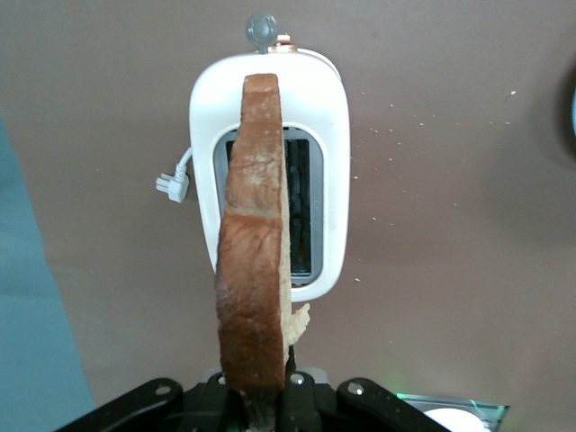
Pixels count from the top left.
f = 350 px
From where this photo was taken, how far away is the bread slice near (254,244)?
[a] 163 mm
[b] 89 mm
b

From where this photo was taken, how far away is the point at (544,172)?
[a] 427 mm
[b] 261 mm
a

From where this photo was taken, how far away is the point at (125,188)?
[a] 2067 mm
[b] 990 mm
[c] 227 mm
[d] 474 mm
d

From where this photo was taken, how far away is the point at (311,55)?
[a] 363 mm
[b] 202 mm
a

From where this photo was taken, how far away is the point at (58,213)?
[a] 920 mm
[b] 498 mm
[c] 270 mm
b

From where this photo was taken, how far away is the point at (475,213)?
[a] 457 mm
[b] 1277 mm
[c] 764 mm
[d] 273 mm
a

